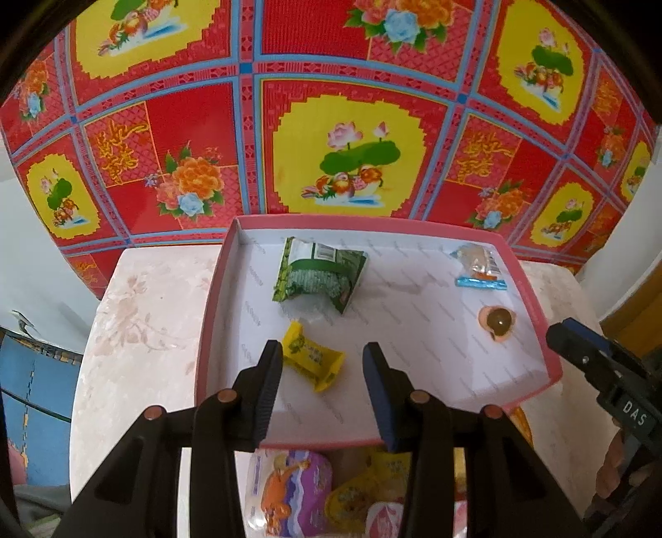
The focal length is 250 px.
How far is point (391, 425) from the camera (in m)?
0.068
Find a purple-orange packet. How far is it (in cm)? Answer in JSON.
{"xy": [289, 484], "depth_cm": 10.6}
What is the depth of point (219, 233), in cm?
22.3
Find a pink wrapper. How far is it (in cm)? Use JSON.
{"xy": [497, 322], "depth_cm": 18.7}
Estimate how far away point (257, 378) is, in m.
0.086
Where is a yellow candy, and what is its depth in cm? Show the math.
Location: (313, 356)
Edge pixels: (282, 340), (336, 377)
Size in the image = √((336 − 282)² + (377 − 340)²) = 65 px
Actual size ≈ 4.2 cm
Distance = focal length × actual size ÷ size in the image = 250 × 4.2 ÷ 65 = 16.2 cm
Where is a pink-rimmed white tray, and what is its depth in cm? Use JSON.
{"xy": [215, 289], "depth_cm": 16.5}
